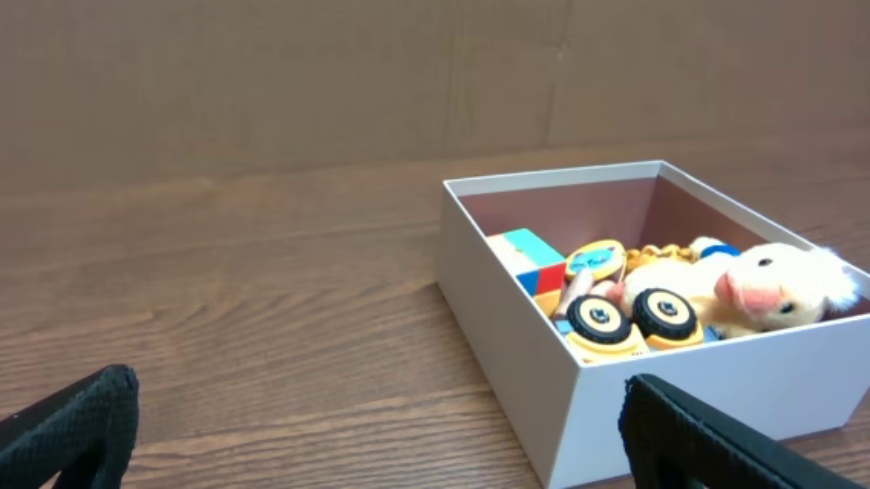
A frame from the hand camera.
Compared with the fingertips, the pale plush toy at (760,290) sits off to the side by 8 in to the right.
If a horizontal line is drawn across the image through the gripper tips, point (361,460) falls below it.
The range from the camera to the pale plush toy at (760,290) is 11 in.
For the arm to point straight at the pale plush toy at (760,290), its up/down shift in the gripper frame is 3 in down.
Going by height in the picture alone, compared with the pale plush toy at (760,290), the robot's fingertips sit lower.
